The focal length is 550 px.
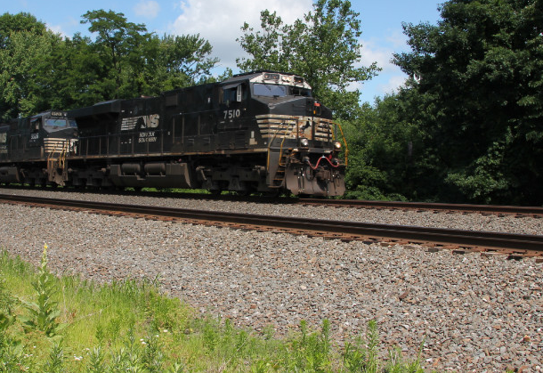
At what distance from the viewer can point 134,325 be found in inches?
218

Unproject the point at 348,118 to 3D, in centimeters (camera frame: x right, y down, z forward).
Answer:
(478, -429, 3492)

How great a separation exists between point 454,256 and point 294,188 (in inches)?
364

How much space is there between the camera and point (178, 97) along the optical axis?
20.8 meters

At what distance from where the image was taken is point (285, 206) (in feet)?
49.6

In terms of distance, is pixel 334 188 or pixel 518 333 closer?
pixel 518 333

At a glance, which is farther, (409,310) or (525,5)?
(525,5)

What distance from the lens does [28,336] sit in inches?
187

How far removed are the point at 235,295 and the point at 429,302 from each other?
2204 mm

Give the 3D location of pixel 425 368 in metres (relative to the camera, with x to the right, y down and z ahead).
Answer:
(1.29, 1.54, 4.88)

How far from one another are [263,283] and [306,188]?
33.0 ft

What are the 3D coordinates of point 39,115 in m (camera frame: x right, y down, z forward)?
(-12.45, -3.82, 28.36)

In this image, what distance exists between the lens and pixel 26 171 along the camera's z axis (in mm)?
30204

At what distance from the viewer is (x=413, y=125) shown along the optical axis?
2737cm

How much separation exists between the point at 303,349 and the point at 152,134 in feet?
58.2

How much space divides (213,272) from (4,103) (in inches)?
2499

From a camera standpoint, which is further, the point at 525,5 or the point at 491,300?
the point at 525,5

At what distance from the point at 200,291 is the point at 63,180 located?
22494 millimetres

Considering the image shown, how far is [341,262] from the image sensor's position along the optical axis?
7.64 metres

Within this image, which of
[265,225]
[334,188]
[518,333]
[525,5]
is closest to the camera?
[518,333]

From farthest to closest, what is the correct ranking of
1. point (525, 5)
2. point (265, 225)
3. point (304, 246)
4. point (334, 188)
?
point (525, 5)
point (334, 188)
point (265, 225)
point (304, 246)

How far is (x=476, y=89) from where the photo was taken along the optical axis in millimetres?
22279

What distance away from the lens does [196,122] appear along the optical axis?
19.6 m
